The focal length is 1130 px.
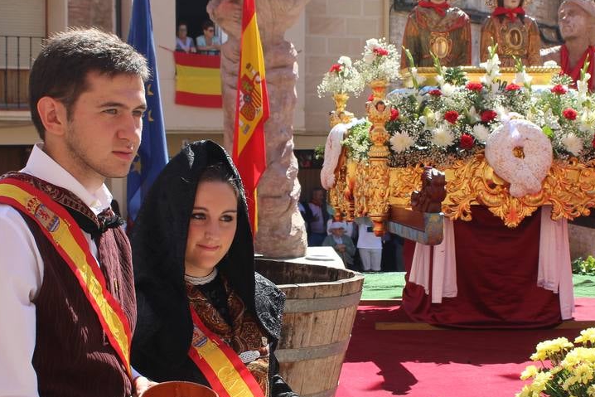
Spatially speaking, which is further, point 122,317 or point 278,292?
point 278,292

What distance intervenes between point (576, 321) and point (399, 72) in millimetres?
2246

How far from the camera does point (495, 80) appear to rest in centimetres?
759

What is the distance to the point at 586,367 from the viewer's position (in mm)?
4022

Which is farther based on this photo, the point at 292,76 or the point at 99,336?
the point at 292,76

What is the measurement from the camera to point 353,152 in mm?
8277

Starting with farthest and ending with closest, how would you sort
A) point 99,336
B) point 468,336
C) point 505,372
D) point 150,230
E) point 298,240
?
point 298,240 → point 468,336 → point 505,372 → point 150,230 → point 99,336

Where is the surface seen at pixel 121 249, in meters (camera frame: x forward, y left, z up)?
(2.70, 0.42, -0.12)

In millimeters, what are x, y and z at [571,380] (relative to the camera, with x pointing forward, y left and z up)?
(4015, -989, -655)

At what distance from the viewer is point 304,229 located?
8.65 m

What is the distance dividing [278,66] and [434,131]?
59.4 inches

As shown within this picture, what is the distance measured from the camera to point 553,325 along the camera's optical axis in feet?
24.6

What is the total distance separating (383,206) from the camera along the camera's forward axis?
7701mm

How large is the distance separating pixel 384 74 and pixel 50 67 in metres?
5.61

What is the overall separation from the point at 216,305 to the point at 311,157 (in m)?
17.1

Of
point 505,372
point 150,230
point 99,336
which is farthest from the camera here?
point 505,372

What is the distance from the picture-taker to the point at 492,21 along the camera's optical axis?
860 cm

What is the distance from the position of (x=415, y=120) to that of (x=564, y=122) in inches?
39.0

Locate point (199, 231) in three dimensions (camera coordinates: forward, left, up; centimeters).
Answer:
(294, 25, -9)

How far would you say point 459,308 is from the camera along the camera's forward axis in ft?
24.8

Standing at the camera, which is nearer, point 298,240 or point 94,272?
point 94,272

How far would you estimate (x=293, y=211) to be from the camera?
853 cm

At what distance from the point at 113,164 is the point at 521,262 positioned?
5.41 m
